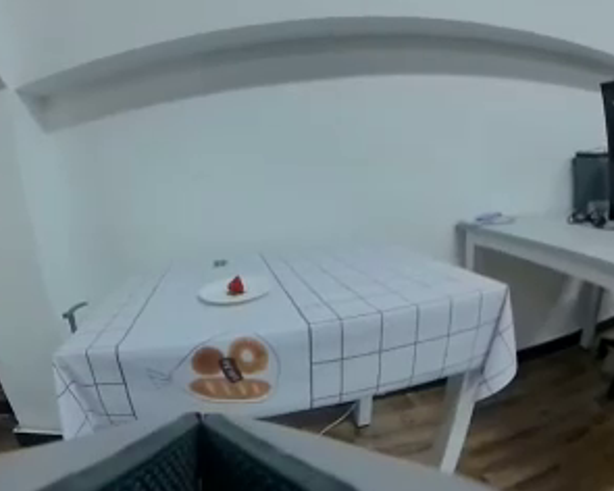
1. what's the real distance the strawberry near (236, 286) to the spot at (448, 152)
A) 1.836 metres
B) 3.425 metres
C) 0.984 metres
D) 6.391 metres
C
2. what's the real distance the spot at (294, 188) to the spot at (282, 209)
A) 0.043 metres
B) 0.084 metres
B
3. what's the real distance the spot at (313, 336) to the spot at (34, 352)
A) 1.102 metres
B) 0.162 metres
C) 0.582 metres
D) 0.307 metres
A
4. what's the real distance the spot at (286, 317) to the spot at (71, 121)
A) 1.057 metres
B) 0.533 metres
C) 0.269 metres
A
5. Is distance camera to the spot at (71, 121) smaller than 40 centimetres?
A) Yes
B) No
B
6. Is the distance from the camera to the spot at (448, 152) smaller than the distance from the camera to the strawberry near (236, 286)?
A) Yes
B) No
B
